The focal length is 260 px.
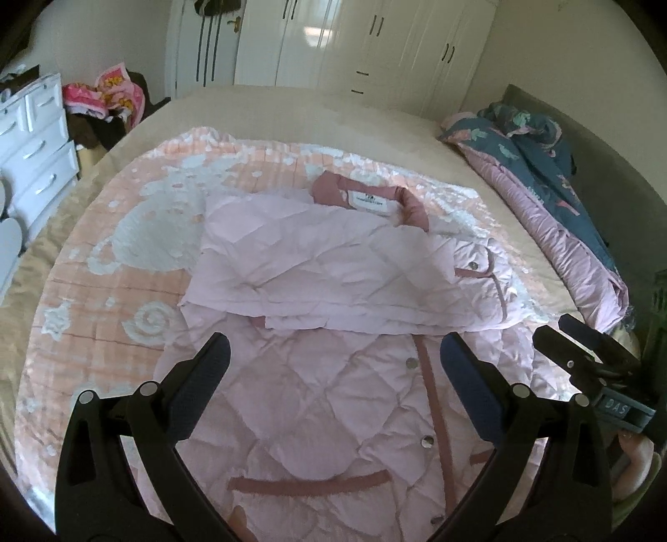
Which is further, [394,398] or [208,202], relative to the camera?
[208,202]

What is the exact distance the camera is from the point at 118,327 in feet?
0.759

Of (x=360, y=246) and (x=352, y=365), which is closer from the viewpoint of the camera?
(x=352, y=365)

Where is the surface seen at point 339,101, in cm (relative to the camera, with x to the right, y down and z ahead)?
(3.5, -90.3, 121.3)

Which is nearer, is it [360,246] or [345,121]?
[360,246]

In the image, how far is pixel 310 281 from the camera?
275 mm

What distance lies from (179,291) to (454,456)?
39.3 cm

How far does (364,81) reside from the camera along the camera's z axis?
203.4 centimetres

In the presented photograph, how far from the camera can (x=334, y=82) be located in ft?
6.635

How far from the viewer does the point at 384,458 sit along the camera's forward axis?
195mm

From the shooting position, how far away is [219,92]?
1.009m

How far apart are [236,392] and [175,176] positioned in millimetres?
449

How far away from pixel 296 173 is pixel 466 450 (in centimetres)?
58.4

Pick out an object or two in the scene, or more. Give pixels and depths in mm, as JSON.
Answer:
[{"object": "peach-and-white patterned blanket", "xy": [125, 234], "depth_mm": 320}, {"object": "pale pink quilted coat", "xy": [317, 396], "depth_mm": 231}]

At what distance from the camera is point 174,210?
0.383 m

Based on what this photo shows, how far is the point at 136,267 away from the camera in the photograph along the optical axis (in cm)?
29.3

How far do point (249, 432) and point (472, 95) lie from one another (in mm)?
3167

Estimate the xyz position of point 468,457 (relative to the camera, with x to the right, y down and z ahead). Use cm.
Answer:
(15.4, 21.9, 20.1)
